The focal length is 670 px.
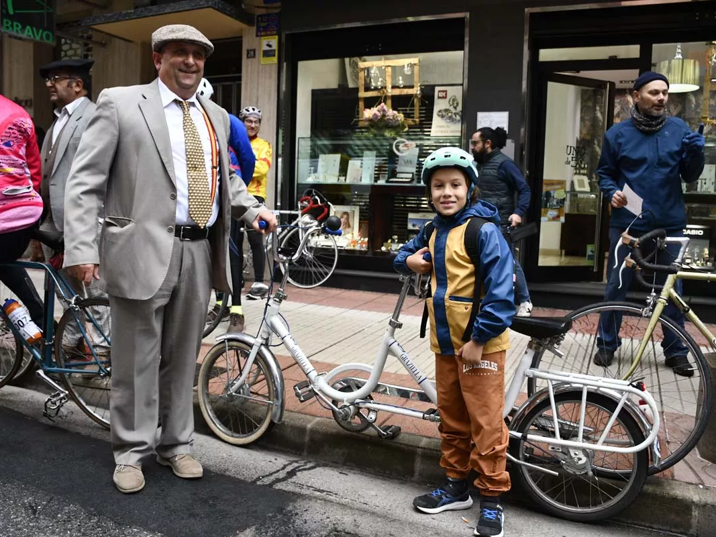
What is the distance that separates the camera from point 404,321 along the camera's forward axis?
22.8 ft

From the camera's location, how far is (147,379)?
3399mm

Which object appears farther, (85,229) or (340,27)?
(340,27)

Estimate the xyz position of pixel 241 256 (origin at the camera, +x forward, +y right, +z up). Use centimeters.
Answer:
(635, -110, 12)

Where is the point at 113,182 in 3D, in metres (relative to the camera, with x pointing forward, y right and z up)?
(3.32, -1.21, 0.43)

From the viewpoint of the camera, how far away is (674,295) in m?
3.47

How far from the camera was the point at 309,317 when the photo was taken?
23.5 feet

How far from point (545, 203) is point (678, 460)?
19.1 feet

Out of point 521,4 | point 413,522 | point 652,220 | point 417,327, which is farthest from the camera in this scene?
point 521,4

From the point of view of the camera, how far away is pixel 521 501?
134 inches

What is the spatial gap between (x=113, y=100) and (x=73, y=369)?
1823 mm

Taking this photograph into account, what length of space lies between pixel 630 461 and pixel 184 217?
8.03ft

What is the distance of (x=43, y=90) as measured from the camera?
13.7m

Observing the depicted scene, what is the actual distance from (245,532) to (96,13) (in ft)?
37.2

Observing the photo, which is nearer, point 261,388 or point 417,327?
point 261,388

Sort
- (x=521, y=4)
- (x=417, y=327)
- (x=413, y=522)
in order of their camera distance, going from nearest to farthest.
(x=413, y=522) < (x=417, y=327) < (x=521, y=4)

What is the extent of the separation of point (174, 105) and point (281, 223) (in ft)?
20.2

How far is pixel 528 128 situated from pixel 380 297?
2.77 meters

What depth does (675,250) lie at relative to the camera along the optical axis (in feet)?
13.3

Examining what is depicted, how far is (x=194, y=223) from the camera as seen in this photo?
3.42 metres

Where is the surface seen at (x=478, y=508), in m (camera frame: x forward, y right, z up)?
(3.31, 0.59, -1.18)

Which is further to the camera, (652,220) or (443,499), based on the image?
(652,220)

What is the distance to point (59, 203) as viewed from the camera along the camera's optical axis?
15.2ft
